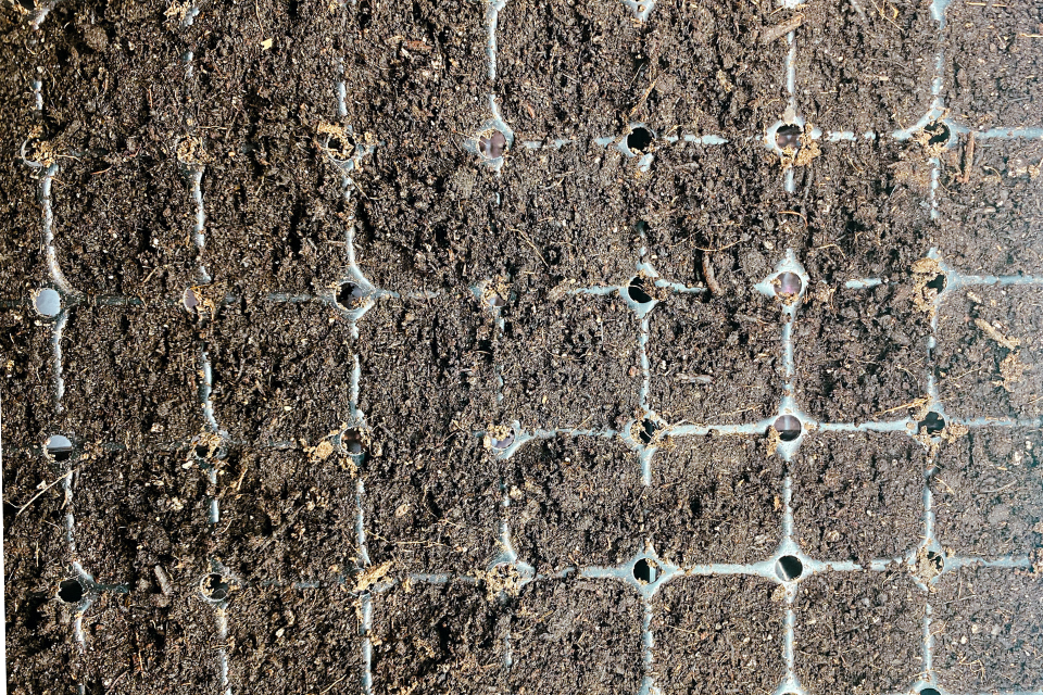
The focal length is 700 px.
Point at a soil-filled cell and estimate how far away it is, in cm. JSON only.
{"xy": [426, 368], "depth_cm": 18.9}
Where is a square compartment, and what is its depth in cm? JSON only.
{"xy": [574, 502], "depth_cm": 19.2}
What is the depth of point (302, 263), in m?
0.188
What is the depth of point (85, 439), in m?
0.188
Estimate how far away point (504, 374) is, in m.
0.190
